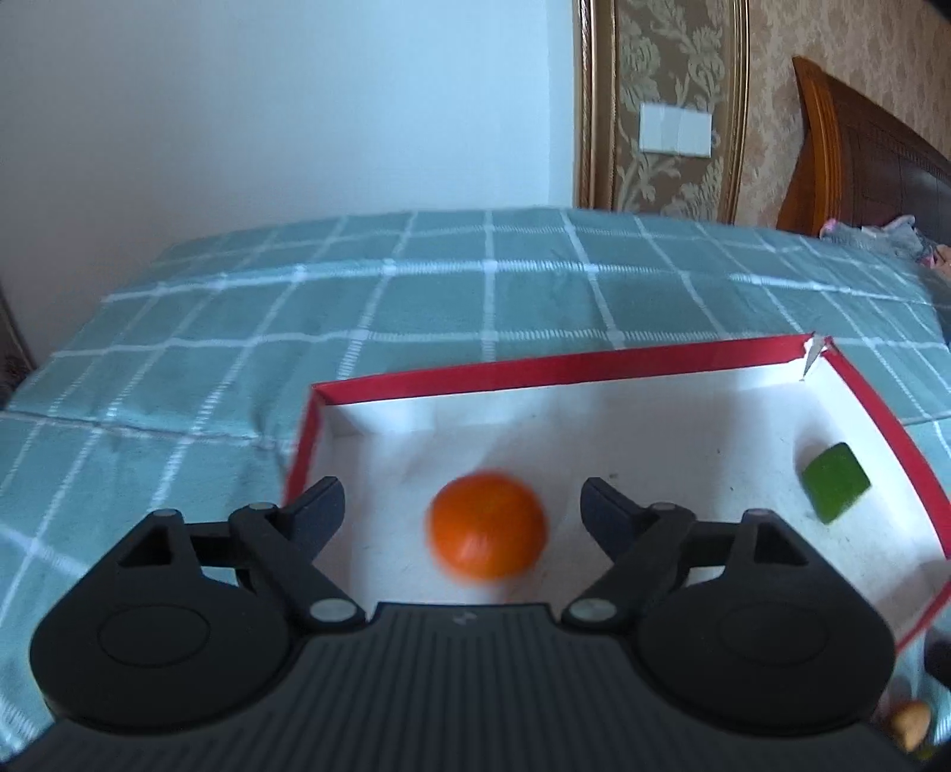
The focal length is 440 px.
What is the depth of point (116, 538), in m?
0.171
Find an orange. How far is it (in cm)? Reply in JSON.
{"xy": [488, 526], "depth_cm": 14.7}
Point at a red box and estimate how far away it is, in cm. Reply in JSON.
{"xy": [559, 367], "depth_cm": 22.3}
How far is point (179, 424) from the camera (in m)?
0.241
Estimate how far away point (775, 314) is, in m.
0.316
